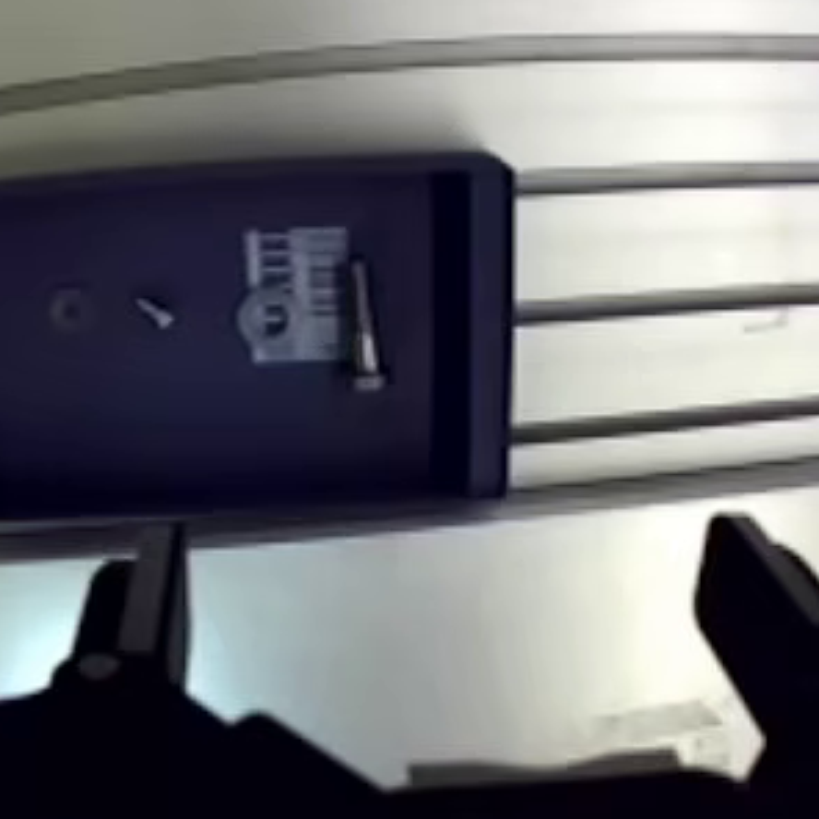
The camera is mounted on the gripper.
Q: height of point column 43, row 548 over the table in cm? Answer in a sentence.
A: It's 0.0 cm up.
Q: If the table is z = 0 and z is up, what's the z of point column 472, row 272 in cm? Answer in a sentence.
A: Its height is 2.4 cm.
